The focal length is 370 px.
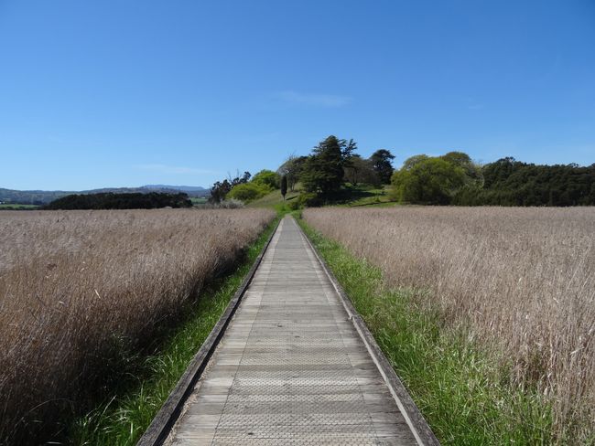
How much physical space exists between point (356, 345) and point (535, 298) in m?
2.19

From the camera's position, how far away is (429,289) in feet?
20.7

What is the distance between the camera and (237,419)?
3229mm

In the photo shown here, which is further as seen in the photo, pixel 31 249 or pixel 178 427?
pixel 31 249

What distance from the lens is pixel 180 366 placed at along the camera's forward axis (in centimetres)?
450

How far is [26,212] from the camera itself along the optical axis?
36.9m

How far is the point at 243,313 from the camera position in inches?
257

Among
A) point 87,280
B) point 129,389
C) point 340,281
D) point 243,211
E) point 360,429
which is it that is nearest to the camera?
point 360,429

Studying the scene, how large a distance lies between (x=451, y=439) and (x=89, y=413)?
3125 mm

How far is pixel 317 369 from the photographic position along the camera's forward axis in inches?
167

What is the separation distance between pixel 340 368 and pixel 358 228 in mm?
11215

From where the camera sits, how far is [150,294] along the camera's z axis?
18.1ft

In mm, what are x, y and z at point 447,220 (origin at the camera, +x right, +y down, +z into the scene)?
(7539, -115, 18781)

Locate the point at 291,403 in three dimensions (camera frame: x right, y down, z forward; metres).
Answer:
(-0.06, 1.70, 3.50)

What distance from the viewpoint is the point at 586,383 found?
3.02 metres

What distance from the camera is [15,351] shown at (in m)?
3.05

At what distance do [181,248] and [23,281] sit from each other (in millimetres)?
4182

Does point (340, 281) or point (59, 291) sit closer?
point (59, 291)

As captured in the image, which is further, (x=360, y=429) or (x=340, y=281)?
(x=340, y=281)

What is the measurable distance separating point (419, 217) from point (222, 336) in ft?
58.1

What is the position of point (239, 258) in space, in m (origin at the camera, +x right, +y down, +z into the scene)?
(-1.97, 1.19, 12.61)

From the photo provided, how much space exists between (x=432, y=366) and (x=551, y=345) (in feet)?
4.26

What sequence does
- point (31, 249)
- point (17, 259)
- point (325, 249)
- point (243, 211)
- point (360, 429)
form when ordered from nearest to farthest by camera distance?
point (360, 429) → point (17, 259) → point (31, 249) → point (325, 249) → point (243, 211)
